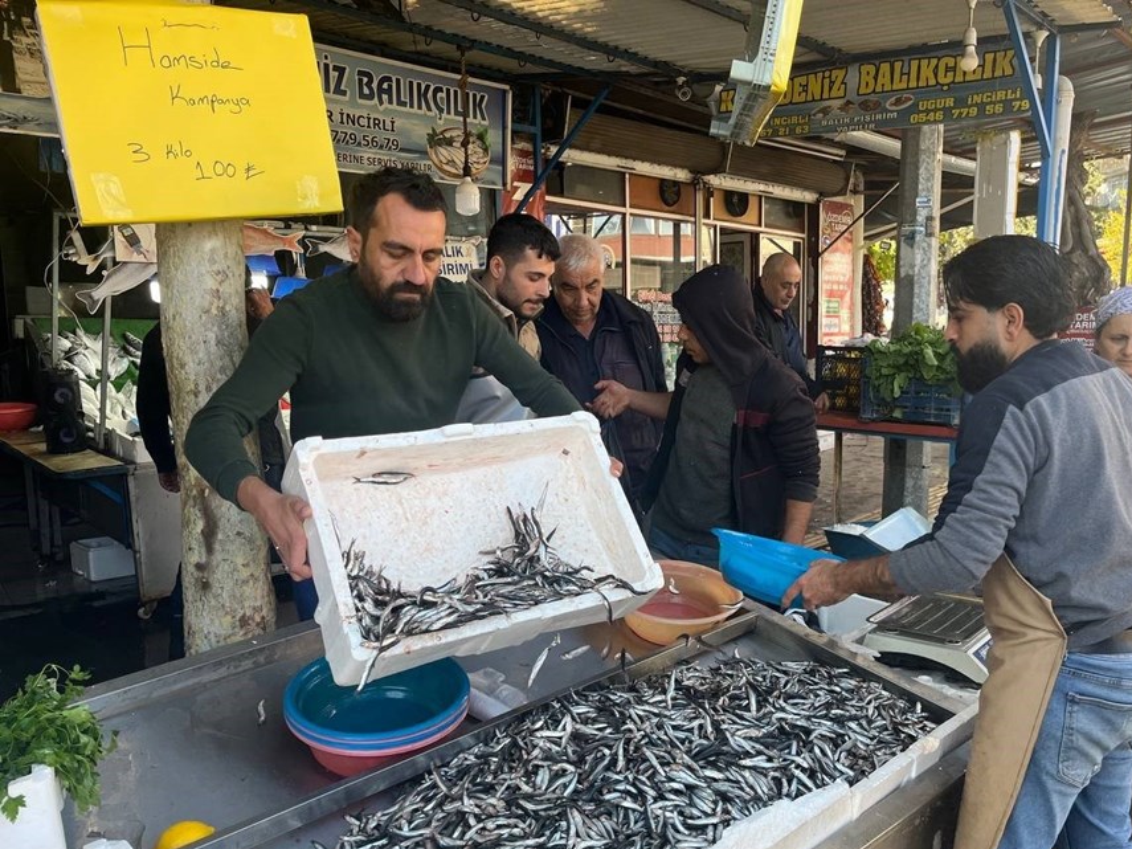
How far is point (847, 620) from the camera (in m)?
3.492
